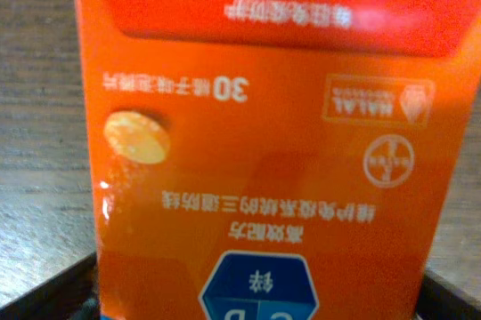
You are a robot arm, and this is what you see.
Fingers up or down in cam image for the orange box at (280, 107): up
